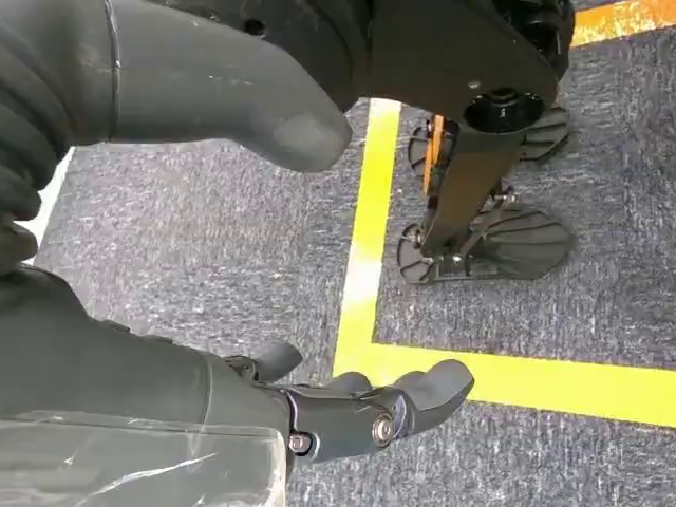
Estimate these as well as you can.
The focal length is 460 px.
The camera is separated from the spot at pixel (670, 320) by forty-eight centimetres.
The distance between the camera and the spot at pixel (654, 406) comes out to forty-seven centimetres.
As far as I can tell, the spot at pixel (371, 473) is fifty-nine centimetres from the camera.
